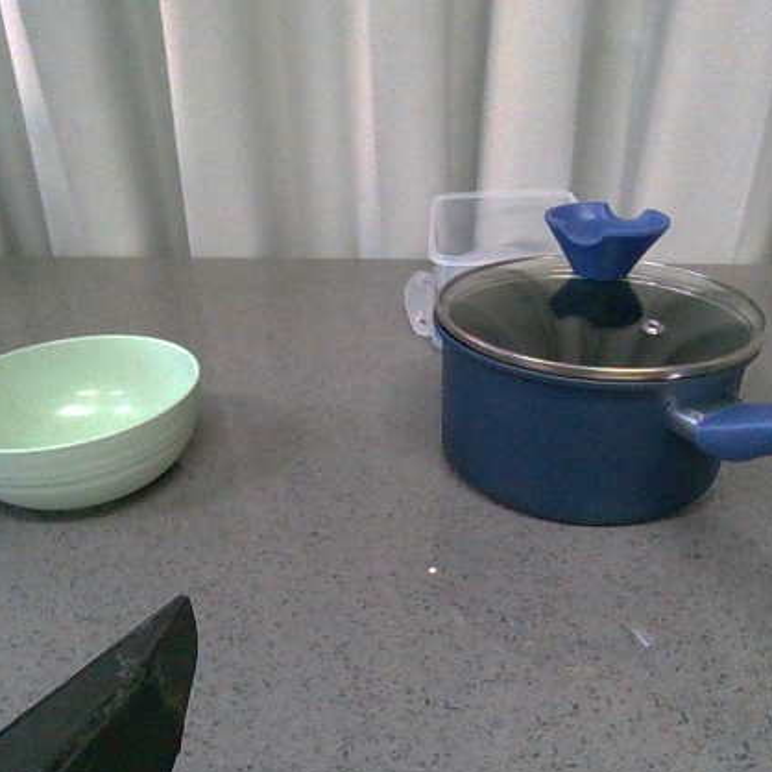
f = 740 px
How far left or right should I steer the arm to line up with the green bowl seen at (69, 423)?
left: 8.8 inches
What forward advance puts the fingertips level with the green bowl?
12.4 inches
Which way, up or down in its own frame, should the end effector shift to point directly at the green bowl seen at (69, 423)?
down
